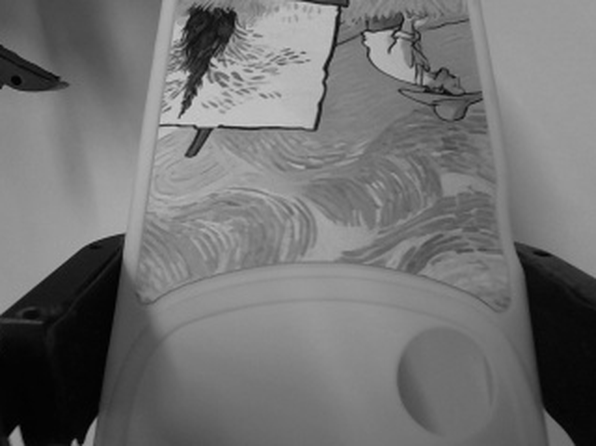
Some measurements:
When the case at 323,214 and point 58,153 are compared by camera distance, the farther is point 58,153.
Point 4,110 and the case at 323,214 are two hundred seven millimetres apart.
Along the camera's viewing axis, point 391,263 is seventy-one millimetres out.
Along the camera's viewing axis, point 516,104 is one hundred eighty millimetres out.
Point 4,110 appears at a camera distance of one hundred ninety-seven millimetres.
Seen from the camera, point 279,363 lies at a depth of sixty-five millimetres.
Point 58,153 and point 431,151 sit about one hundred seventy-eight millimetres from each other.
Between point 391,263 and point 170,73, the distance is fifty-six millimetres.
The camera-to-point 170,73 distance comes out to seventy-nine millimetres.
